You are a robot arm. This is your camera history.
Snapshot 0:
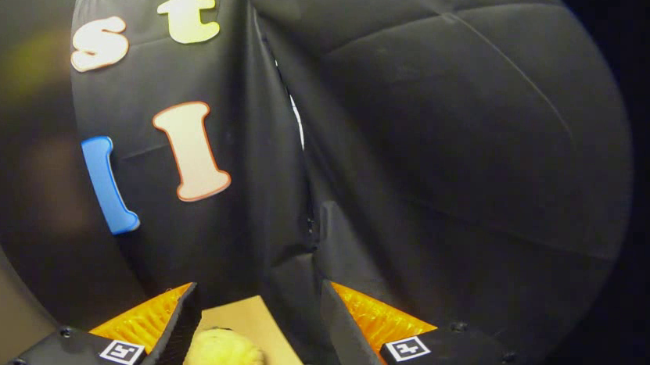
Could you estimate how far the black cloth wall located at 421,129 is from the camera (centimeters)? about 40.1cm
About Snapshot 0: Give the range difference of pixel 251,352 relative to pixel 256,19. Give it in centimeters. about -27.8cm
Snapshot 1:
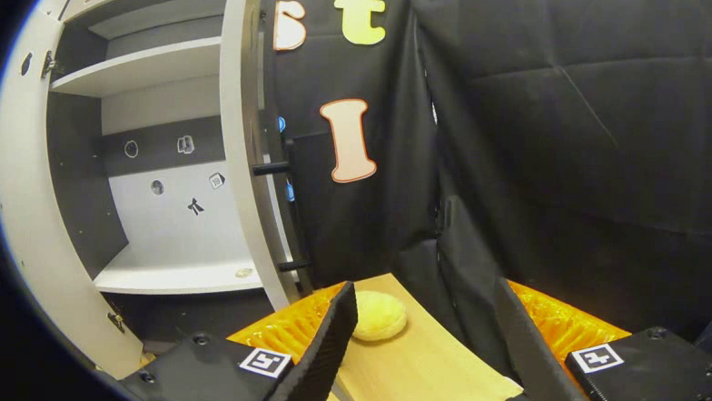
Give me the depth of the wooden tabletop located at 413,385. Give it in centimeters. about 52.5cm
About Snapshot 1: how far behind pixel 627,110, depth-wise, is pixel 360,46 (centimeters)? about 58.8cm
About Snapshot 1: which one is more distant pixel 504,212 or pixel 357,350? pixel 504,212
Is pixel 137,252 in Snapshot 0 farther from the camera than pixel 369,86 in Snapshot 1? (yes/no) no
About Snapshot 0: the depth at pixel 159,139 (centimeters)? about 57.8cm
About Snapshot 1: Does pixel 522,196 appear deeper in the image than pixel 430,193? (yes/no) no
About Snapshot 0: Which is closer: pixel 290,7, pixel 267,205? pixel 290,7
